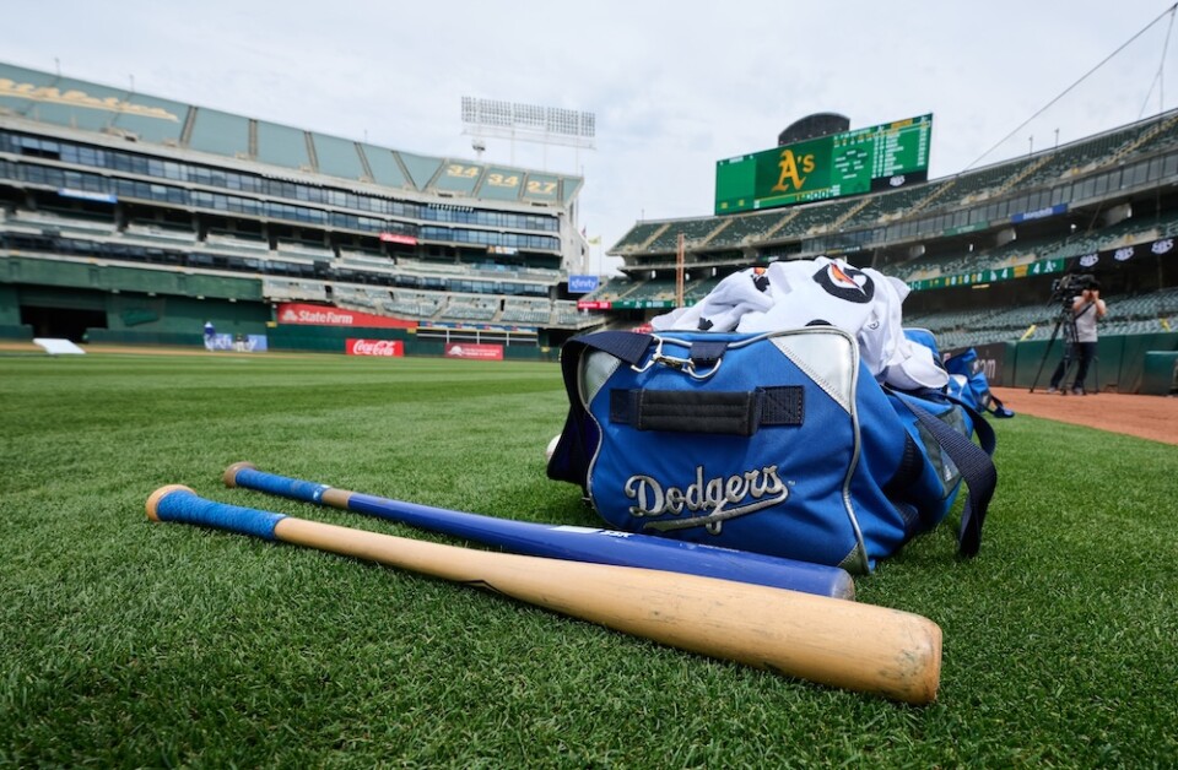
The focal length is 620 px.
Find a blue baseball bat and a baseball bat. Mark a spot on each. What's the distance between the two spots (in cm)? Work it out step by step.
Blue baseball bat: at (562, 536), depth ≈ 75.5 cm
Baseball bat: at (638, 601), depth ≈ 61.1 cm
Difference in the image plane ≈ 8.6 cm
Depth difference = 75.5 − 61.1 = 14.4 cm
Straight-line distance = √(difference in the image plane² + depth difference²) = √(8.6² + 14.4²) = 16.8 cm
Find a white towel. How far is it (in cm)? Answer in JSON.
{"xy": [817, 305], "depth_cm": 91.3}
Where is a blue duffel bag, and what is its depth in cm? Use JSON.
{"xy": [765, 444], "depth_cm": 75.2}
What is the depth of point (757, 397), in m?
0.752
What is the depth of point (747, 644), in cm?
56.3
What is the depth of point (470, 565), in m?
0.691
